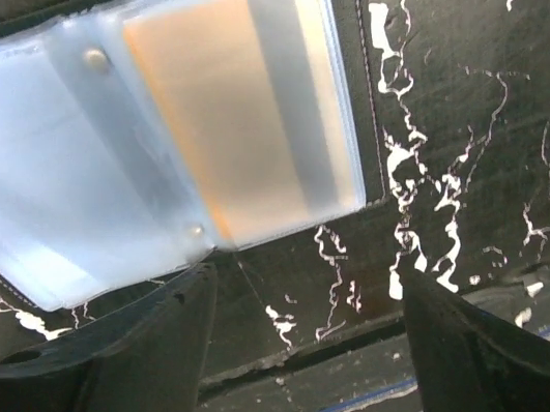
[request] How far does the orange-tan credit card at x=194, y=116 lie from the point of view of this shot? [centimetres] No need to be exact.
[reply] It's roughly 14 cm from the lens.
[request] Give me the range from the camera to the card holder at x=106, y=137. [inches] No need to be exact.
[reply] That's 6 in.
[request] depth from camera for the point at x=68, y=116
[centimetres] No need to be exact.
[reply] Roughly 14 cm.
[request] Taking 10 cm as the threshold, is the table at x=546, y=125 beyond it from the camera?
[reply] Yes
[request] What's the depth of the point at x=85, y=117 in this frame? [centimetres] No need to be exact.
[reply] It's roughly 14 cm from the lens.
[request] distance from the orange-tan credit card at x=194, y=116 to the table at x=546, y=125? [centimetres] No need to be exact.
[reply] My estimate is 14 cm.
